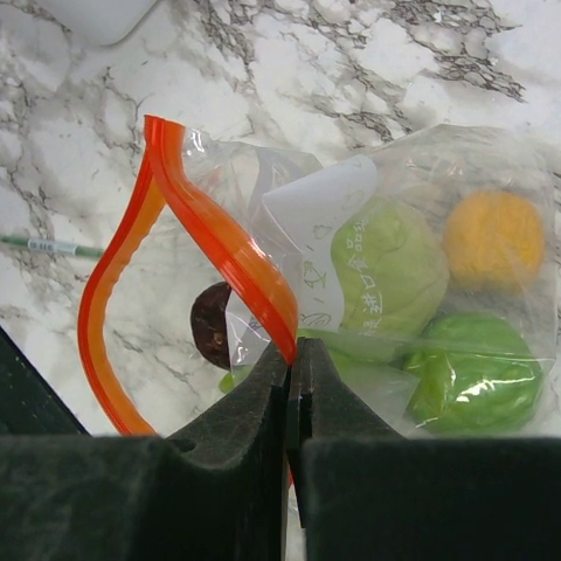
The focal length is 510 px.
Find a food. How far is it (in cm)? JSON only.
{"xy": [472, 362], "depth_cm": 26.2}
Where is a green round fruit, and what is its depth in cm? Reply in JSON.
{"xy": [401, 306], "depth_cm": 25.3}
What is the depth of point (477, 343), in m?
0.267
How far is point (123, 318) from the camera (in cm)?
38.1
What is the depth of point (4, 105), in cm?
45.6
